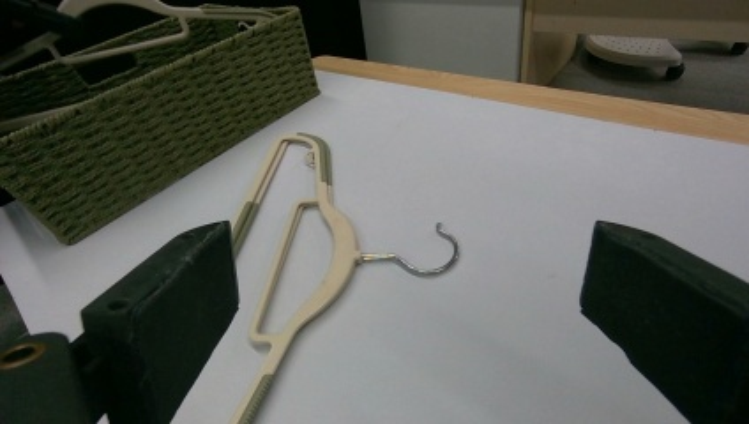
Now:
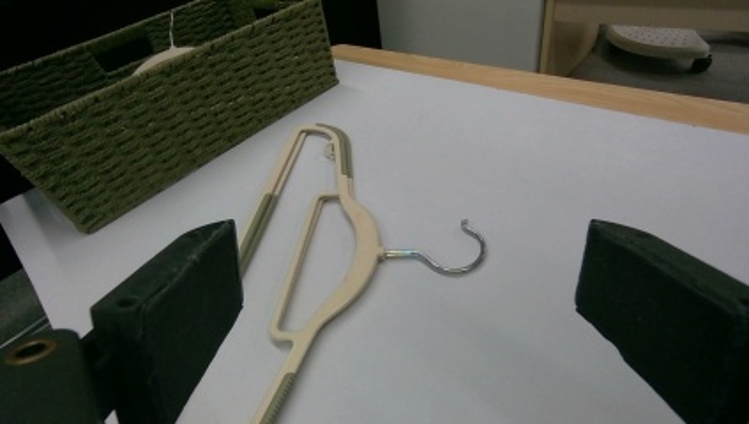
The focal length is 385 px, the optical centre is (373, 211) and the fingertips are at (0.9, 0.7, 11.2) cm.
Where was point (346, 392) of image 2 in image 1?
[322, 391]
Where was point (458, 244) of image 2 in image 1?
[432, 247]
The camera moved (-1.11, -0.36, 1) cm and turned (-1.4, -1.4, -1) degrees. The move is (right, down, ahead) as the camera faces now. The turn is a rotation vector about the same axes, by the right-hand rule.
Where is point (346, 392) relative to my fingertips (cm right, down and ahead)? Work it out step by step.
In image 1: (322, 391)
Lens distortion: small
Without the rotation = (322, 391) rotated by (1.4, 1.4, 1) degrees = (329, 378)
Parallax in x = 329 - 346 = -17 px
Pixels from centre = 329 - 373 = -44 px
Depth = (focal length * move right - pixels from centre * move ahead) / parallax = (385 * (-1.11) - (-44) * 1) / (-17) = (-427.35 - (-44)) / (-17) = -383.35 / (-17) = 22.6 cm
Right of the camera = (x - centre x) * depth / focal length = (346 - 373) * 22.6 / 385 = -1.6 cm
Down from the camera = (y - centre y) * depth / focal length = (392 - 211) * 22.6 / 385 = 10.6 cm
From the fingertips = (right, down, depth) - fingertips = (-1.6, 10.6, 22.6) - (0.9, 0.7, 11.2) = (-2.5, 9.9, 11.4) cm
Between the fingers? no
